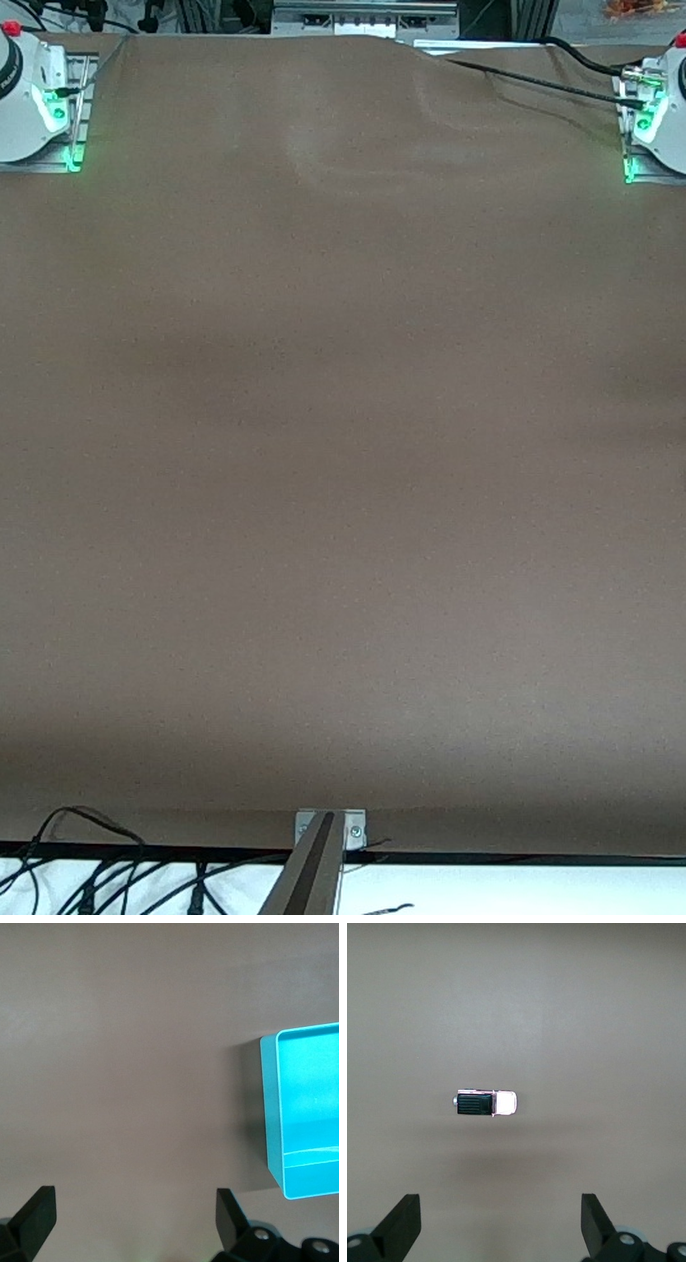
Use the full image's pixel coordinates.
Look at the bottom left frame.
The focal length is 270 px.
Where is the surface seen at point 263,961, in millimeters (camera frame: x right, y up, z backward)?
(182, 255, -539)

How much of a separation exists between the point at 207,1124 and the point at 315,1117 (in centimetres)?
23.7

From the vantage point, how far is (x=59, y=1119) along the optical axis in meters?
0.58

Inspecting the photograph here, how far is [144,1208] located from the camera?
630mm

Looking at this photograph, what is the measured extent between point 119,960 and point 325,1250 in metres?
0.55

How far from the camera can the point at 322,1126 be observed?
61.4 centimetres

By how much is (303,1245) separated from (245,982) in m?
0.53

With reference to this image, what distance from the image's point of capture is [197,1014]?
0.55 meters

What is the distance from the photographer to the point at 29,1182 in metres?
0.60

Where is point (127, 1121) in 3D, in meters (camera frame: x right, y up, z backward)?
(-0.091, -0.062, -0.587)

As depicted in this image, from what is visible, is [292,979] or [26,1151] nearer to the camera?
[292,979]

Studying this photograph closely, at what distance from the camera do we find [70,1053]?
0.55 meters

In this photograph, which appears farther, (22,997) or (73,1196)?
(73,1196)

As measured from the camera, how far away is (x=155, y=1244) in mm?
651

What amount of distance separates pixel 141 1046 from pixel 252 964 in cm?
26.9

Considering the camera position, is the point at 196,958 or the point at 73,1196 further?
the point at 73,1196

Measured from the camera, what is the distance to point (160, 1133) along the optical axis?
597 millimetres

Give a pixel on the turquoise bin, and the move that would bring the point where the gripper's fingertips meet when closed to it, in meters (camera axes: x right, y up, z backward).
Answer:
(271,1114), offset (0.223, 0.016, -0.394)
